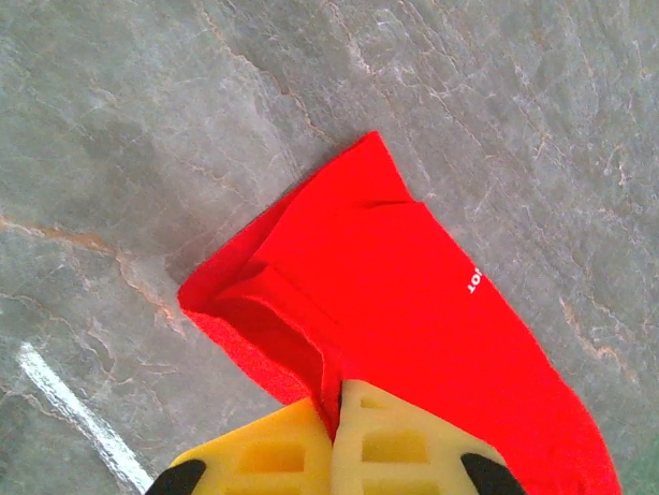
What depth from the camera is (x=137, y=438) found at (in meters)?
0.226

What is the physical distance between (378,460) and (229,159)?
17.7 centimetres

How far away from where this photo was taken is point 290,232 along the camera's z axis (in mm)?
233

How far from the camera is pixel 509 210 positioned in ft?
1.019

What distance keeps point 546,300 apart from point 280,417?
33.4 centimetres

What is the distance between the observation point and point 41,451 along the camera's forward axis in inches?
8.12

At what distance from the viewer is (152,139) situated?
0.654 ft

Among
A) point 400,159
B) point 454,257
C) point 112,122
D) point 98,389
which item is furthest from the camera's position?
point 454,257

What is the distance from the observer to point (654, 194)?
0.387 metres

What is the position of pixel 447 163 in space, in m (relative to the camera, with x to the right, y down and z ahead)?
(0.077, -0.055, 0.277)

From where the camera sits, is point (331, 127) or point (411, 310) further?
point (411, 310)

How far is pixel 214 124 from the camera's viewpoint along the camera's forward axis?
210 mm

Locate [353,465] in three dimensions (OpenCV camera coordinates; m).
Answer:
(0.004, 0.032, 0.061)

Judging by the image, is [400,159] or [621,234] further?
[621,234]

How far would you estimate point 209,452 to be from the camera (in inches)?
2.58

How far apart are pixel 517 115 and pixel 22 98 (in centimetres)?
28.9

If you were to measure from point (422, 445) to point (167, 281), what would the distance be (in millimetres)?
177

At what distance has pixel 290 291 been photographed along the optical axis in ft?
0.771

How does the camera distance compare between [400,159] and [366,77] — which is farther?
[400,159]

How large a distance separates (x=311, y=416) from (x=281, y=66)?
0.189m

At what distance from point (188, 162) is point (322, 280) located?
9.7 cm

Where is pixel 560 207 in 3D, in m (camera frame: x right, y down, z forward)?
(0.185, -0.032, 0.335)

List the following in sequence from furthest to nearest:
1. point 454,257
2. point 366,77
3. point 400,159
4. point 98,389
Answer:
point 454,257 → point 400,159 → point 366,77 → point 98,389
